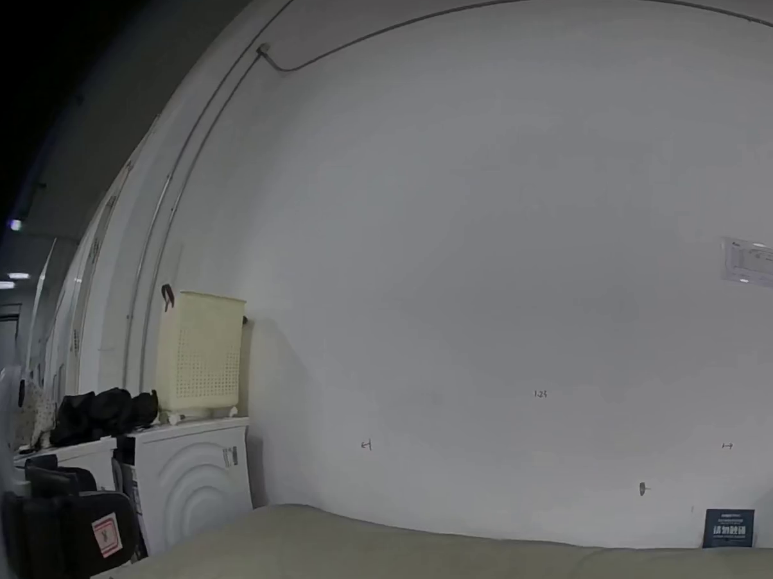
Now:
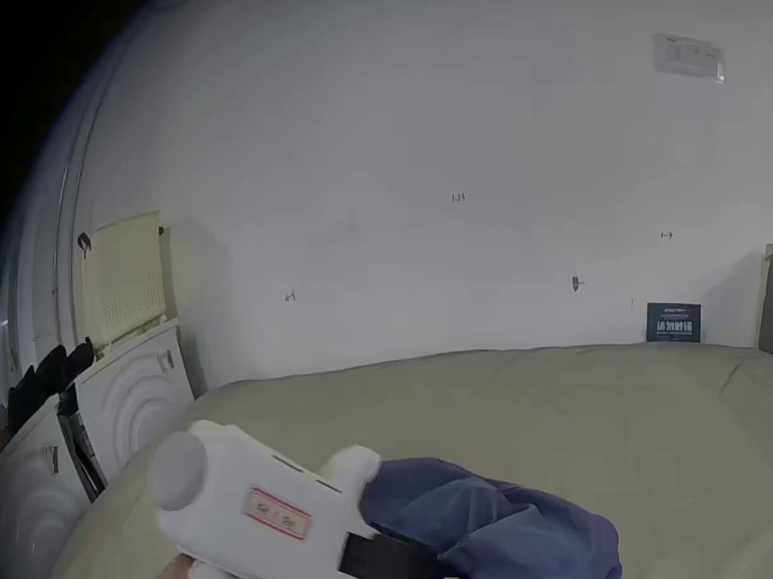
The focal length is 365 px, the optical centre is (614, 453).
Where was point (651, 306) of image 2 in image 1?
[709, 512]
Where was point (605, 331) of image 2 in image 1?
[665, 535]
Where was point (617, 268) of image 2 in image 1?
[681, 477]
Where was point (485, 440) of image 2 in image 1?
out of view
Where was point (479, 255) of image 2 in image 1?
[556, 452]
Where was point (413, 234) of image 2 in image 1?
[494, 421]
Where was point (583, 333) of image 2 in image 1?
[645, 535]
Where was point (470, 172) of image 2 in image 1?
[553, 370]
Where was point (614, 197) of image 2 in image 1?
[682, 408]
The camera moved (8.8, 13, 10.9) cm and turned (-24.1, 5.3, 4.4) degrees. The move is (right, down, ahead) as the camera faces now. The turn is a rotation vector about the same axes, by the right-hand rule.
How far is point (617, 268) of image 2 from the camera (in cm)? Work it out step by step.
Match in image 1: (681, 477)
Lens distortion: too large to triangulate
Depth ≈ 101.0 cm
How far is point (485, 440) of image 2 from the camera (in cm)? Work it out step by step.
Match in image 1: out of view, so can't triangulate
Depth ≈ 54.0 cm
